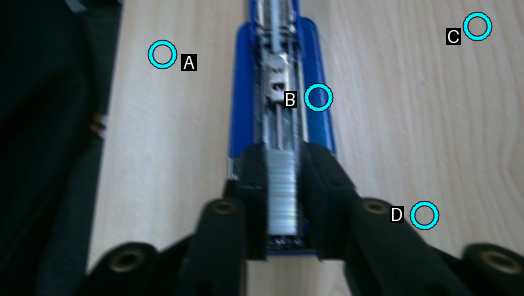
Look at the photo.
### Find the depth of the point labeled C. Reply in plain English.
Measured from the camera, the point labeled C is 15.8 centimeters away.

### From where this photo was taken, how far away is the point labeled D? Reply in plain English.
The distance from the camera to the point labeled D is 13.6 centimeters.

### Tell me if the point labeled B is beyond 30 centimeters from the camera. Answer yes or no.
No.

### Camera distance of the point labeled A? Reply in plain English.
From the lens, the point labeled A is about 17.6 centimeters away.

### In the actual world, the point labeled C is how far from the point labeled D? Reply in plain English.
Taking depth into account, the point labeled C and the point labeled D are 11.7 centimeters apart.

